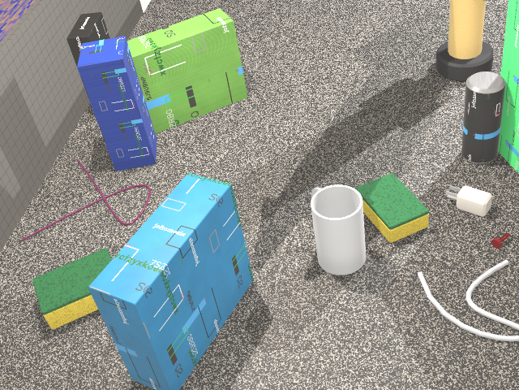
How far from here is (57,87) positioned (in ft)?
4.75

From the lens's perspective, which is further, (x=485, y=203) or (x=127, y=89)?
(x=127, y=89)

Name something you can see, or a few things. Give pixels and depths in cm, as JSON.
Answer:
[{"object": "plug", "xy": [471, 200], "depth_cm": 93.0}]

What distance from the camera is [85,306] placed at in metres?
0.90

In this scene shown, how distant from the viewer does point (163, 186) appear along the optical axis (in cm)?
109.1

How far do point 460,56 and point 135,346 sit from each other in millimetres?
766

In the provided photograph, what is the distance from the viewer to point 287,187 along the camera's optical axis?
3.431 ft

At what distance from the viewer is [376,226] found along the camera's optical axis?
3.115ft

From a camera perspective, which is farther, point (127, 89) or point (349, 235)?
point (127, 89)

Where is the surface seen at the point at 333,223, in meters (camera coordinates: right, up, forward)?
(0.092, -0.035, 0.835)

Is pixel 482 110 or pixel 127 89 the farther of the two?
pixel 127 89

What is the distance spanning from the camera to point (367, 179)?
3.388 feet

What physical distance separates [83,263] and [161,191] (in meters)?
0.20

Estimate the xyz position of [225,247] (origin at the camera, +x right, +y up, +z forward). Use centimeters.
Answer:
(-4.1, -6.4, 82.3)

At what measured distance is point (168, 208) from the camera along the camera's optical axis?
78.3cm

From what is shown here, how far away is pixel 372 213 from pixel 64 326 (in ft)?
1.47

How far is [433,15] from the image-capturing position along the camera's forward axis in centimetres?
137.7

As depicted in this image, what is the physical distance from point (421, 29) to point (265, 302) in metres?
0.73
